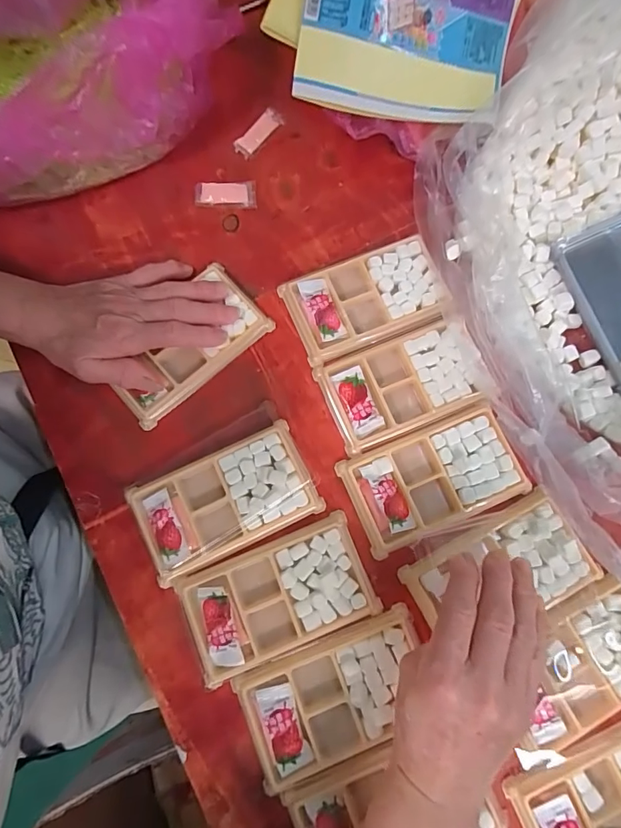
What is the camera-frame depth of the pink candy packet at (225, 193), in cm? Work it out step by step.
Opposite edges: (195, 196), (255, 195)
Real size across the view: about 5.6 cm
Size in the image = sqrt((255 - 195)^2 + (196 - 195)^2) = 60 px
Focal length: about 450 px
Depth = focal length * real size / size in the image = 450 * 5.6 / 60 = 42.0 cm
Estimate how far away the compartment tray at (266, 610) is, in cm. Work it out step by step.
Opposite edges: (192, 637), (361, 561)
Real size across the view: about 13.8 cm
Size in the image = sqrt((361 - 192)^2 + (637 - 561)^2) = 185 px
Depth = focal length * real size / size in the image = 450 * 13.8 / 185 = 33.6 cm
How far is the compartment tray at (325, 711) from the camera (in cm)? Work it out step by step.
Opposite edges: (245, 719), (417, 639)
Real size across the view: about 13.6 cm
Size in the image = sqrt((417 - 245)^2 + (719 - 639)^2) = 190 px
Depth = focal length * real size / size in the image = 450 * 13.6 / 190 = 32.2 cm
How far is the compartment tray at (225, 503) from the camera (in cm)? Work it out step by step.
Opposite edges: (144, 540), (303, 462)
Real size across the view: about 13.9 cm
Size in the image = sqrt((303 - 144)^2 + (540 - 462)^2) = 177 px
Depth = focal length * real size / size in the image = 450 * 13.9 / 177 = 35.3 cm
